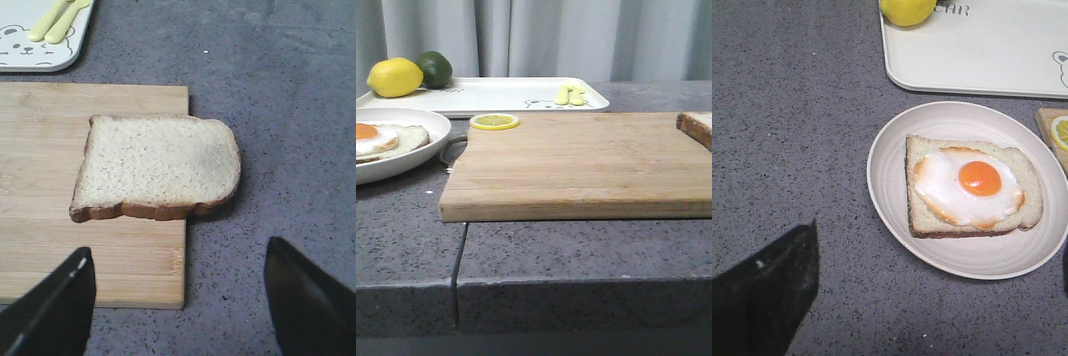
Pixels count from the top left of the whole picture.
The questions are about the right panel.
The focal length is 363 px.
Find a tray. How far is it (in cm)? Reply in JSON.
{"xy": [1000, 52], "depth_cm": 52.4}
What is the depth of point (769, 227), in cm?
29.8
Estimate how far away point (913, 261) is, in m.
0.308
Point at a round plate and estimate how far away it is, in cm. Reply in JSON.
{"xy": [888, 148], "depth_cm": 35.8}
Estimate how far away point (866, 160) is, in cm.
36.0
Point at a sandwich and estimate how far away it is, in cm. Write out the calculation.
Pixel: (972, 186)
Opposite edges: (906, 186), (1039, 186)
Apparent size = 1039 − 906 = 133 px
Physical size ≈ 13.5 cm
Distance from the camera = focal length × physical size ÷ apparent size = 363 × 13.5 ÷ 133 = 36.8 cm
